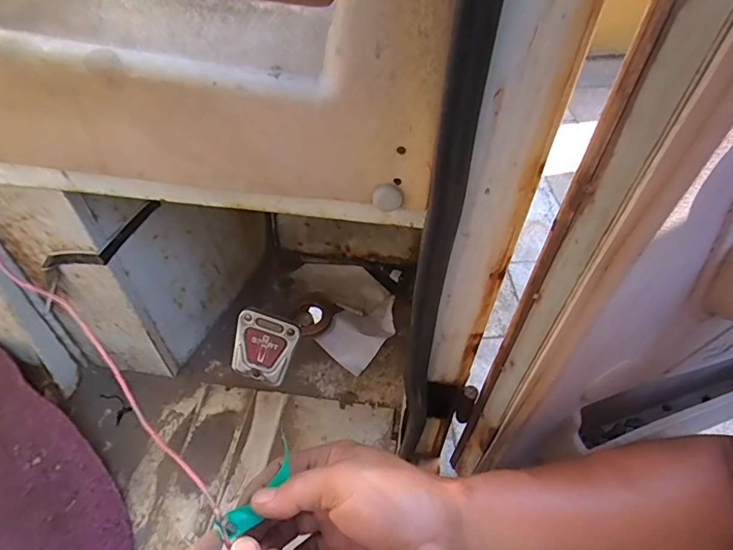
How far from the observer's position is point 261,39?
0.246 meters

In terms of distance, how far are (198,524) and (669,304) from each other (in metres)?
0.507

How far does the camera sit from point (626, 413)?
535 mm

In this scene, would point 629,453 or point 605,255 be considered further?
point 629,453

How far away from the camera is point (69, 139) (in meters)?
0.294

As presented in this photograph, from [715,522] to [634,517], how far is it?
0.050 m

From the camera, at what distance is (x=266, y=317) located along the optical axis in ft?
1.659

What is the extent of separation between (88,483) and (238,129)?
18.06 inches

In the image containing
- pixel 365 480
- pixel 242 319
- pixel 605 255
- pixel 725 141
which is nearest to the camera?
pixel 725 141

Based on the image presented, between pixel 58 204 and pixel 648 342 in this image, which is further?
pixel 58 204

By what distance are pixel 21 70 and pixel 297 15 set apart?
6.18 inches

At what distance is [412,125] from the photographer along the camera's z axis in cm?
25.0

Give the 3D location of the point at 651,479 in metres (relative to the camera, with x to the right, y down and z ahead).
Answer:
(0.197, 0.141, 0.312)

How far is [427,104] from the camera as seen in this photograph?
24.1cm

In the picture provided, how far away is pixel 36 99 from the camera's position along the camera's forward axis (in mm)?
277

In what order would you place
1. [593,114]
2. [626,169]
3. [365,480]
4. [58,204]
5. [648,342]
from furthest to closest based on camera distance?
[593,114]
[58,204]
[648,342]
[365,480]
[626,169]

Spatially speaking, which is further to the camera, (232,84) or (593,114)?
(593,114)

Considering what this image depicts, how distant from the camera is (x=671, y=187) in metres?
0.183

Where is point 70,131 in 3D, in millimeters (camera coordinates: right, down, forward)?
(-176, -86, 290)

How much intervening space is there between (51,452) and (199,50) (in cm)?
50.8

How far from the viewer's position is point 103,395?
608 mm

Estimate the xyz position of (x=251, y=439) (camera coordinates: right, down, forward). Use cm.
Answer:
(-13.7, 19.8, 57.1)

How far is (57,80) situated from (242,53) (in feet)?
0.349
